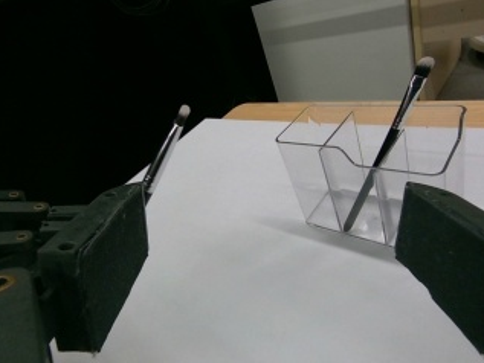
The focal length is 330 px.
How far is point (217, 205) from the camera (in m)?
0.415
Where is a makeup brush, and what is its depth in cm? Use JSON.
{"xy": [425, 63], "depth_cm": 22.7}
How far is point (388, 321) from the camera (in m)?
0.230
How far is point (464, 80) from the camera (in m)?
1.545
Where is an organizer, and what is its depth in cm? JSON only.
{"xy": [329, 142], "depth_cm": 26.3}
